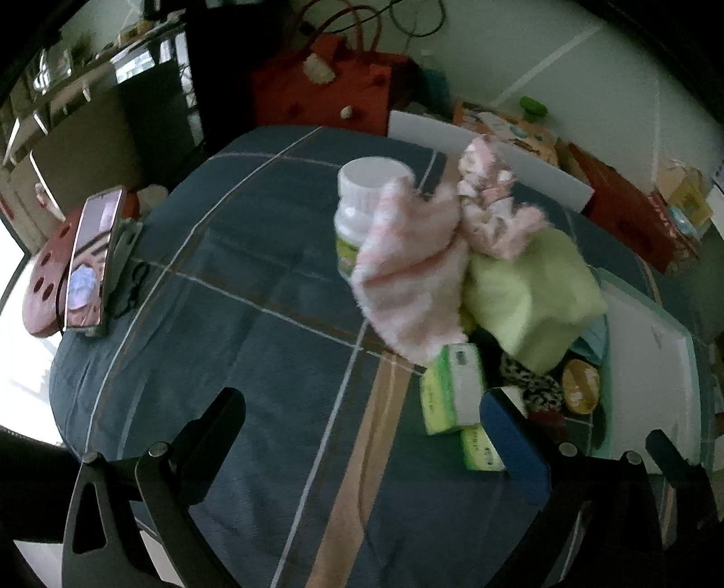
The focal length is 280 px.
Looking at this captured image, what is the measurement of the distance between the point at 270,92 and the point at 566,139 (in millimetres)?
736

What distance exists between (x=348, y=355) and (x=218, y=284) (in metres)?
0.13

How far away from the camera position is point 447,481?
0.16 metres

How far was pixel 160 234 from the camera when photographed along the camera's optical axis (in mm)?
249

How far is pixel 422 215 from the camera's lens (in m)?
0.16

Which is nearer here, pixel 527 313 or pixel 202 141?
pixel 527 313

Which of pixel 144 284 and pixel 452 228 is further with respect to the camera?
pixel 144 284

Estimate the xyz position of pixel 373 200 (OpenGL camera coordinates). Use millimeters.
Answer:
(8, 66, -157)

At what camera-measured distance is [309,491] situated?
15.2 centimetres

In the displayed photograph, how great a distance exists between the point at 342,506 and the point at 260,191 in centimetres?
31.7

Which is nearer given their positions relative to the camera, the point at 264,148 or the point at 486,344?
the point at 486,344

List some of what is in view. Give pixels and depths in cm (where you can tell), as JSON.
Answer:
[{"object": "pink patterned cloth", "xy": [487, 199], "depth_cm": 16.5}, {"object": "white bottle", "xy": [362, 204], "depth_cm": 16.2}, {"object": "fluffy pink cloth", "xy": [412, 276], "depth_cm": 15.9}, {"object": "stand", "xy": [122, 255]}, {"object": "light green cloth", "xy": [534, 290], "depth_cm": 14.4}]

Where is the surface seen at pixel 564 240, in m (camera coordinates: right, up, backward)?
(0.157, 0.055, -0.167)

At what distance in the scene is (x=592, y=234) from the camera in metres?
0.32

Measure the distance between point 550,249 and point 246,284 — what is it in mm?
242

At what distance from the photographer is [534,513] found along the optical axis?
0.462 feet

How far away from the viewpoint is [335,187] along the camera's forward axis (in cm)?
29.7

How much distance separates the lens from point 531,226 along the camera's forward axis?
0.14 meters
